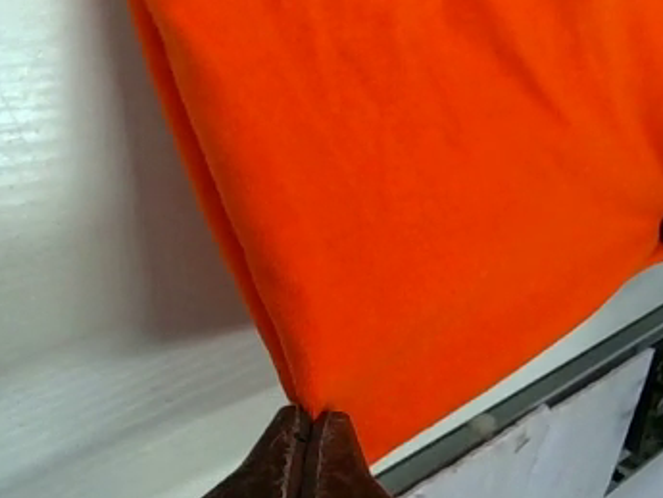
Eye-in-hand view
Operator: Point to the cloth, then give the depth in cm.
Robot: (x=437, y=124), 21.0 cm
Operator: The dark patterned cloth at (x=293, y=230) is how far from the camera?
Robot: dark patterned cloth not visible
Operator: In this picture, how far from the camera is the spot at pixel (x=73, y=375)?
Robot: approximately 17.3 cm
